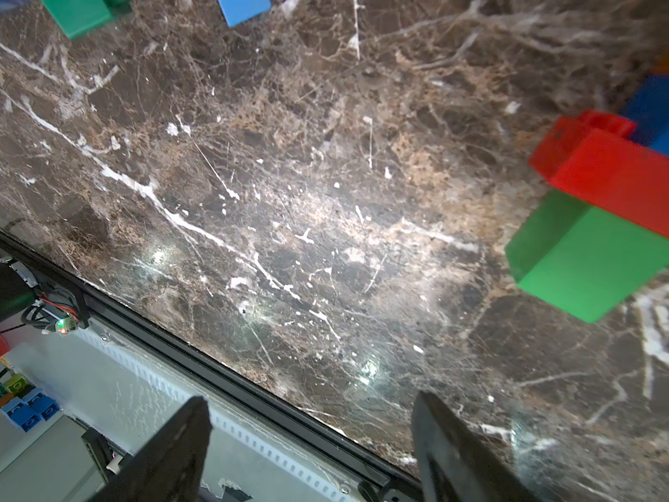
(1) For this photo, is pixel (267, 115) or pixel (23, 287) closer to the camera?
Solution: Pixel (267, 115)
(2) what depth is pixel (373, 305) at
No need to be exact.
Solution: 197 mm
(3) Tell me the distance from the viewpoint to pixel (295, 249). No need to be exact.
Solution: 196 mm
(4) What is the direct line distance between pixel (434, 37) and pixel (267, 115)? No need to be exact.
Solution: 90 mm
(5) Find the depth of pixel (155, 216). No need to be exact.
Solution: 228 mm
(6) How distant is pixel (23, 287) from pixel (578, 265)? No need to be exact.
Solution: 536 mm
